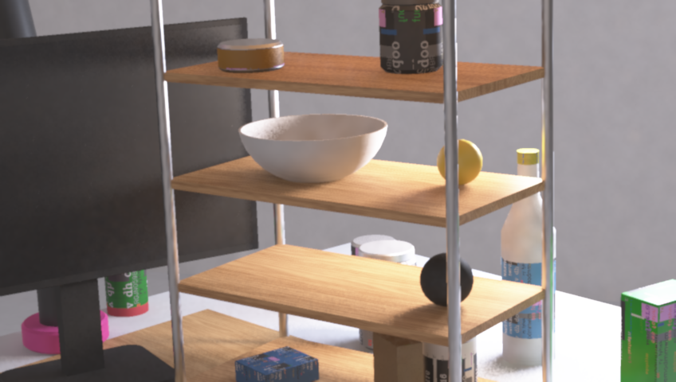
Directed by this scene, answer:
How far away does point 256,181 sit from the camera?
175.8 centimetres

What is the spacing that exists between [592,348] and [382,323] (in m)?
0.469

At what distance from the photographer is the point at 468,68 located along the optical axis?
1.682 metres

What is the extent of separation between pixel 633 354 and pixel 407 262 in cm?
39.4

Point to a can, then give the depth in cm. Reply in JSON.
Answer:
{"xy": [250, 56], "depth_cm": 170.6}

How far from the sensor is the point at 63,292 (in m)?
1.872

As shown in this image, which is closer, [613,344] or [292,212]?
[613,344]

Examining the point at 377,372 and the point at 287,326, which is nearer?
the point at 377,372

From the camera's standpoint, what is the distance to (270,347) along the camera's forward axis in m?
1.979

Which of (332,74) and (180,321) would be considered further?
(180,321)

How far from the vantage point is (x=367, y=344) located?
1987 mm

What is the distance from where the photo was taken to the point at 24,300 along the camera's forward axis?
5397 mm

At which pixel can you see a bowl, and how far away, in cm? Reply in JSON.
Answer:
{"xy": [313, 153], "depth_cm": 167.7}

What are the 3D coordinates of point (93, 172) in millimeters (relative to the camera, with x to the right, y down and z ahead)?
(-334, -26, 1853)

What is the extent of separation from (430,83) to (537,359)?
0.517 meters

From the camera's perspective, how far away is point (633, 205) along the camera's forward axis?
197.12 inches

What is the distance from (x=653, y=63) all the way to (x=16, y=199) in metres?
3.469

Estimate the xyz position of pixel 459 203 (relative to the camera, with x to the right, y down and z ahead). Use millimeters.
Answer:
(143, 15, 1599)

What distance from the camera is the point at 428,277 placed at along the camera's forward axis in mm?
1651
